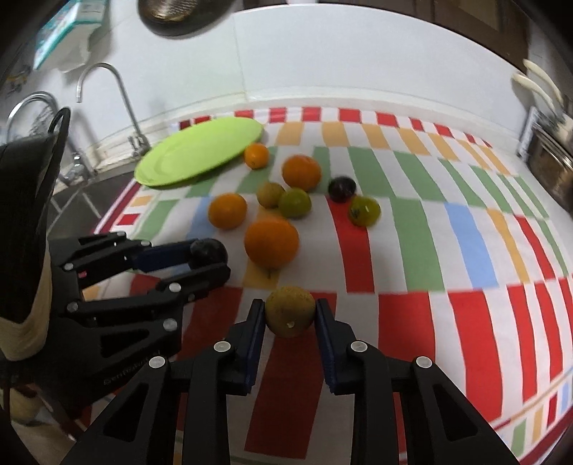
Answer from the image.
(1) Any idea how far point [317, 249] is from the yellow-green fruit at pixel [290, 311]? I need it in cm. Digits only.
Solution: 8.3
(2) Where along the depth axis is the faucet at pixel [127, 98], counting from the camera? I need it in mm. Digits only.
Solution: 267
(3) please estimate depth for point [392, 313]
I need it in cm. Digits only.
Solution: 13.7
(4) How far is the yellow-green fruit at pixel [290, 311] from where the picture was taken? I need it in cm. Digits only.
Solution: 10.2
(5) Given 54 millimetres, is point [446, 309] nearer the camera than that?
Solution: no
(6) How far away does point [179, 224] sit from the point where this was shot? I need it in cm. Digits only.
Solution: 21.2
